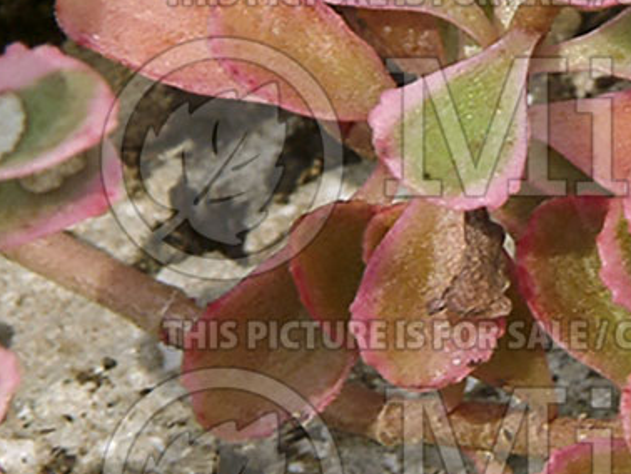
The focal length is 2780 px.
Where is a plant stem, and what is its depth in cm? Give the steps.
Position in the image: (339, 413)
Opposite edges: (9, 252), (601, 434)
Span in pixels = √((601 − 9)² + (434 − 252)²) = 619 px
Real span ≈ 4.2 cm
Distance = focal length × real span ÷ span in pixels = 2780 × 4.2 ÷ 619 = 18.9 cm
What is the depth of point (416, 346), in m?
0.173
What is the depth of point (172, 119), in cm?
21.4
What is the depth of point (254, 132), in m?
0.213
